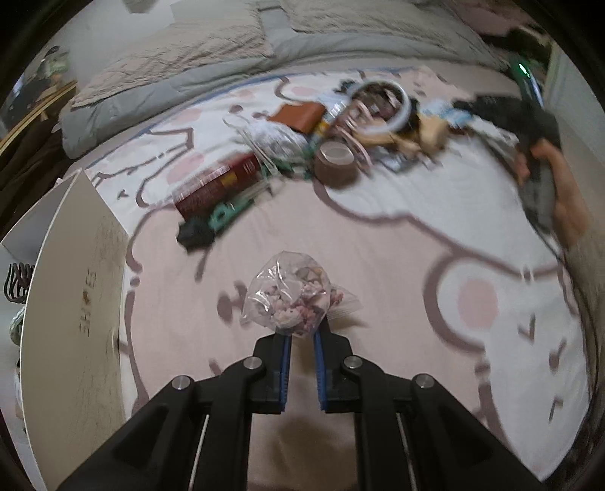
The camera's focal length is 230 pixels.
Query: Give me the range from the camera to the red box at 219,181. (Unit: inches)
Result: 7.6in
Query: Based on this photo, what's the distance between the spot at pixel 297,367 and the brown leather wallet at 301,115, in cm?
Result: 25.1cm
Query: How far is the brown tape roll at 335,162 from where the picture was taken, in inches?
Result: 7.8in
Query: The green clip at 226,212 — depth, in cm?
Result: 20.4cm
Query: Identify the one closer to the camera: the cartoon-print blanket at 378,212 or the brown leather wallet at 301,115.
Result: the cartoon-print blanket
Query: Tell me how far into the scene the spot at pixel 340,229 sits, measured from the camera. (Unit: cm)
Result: 18.7cm
